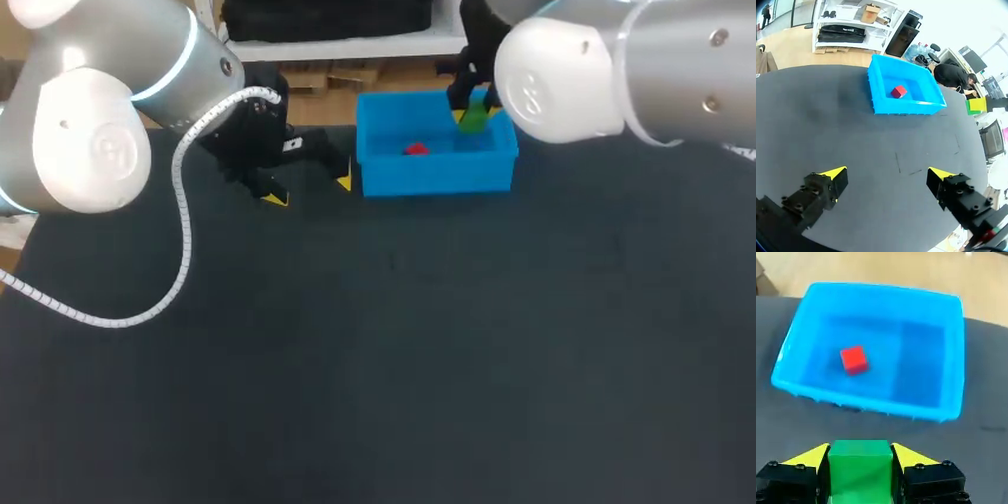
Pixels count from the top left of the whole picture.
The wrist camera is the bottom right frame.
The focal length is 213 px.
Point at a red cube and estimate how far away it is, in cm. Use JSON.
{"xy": [854, 360], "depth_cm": 28.7}
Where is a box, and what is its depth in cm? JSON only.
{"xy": [808, 345], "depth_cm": 31.7}
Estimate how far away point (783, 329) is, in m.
0.368
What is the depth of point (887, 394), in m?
0.294
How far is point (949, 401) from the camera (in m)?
0.232
